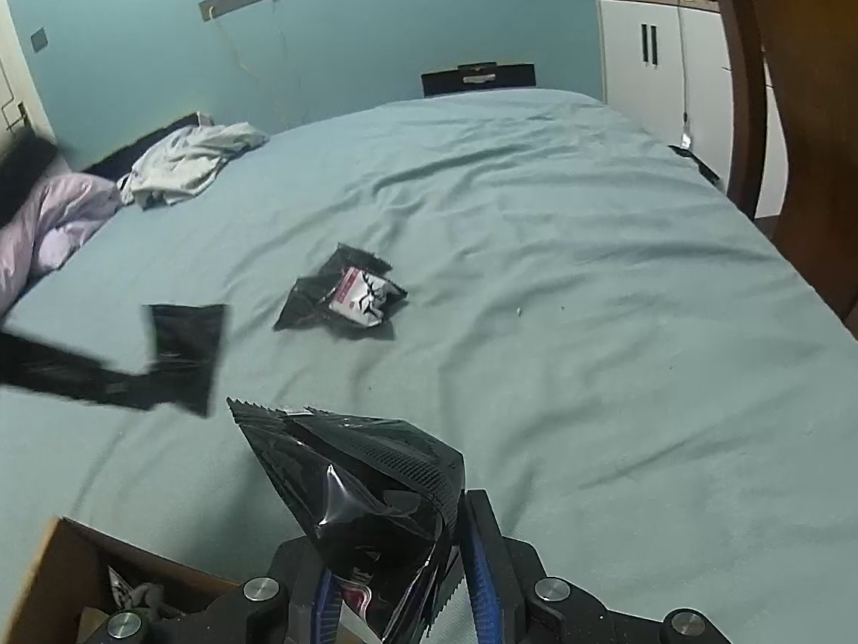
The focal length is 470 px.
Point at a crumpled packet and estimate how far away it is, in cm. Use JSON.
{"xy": [364, 484], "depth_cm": 9.9}
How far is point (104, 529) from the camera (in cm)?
27.7
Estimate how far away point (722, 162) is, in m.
0.934
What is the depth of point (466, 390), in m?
0.302
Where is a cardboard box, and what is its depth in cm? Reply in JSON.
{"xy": [51, 597], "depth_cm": 18.5}
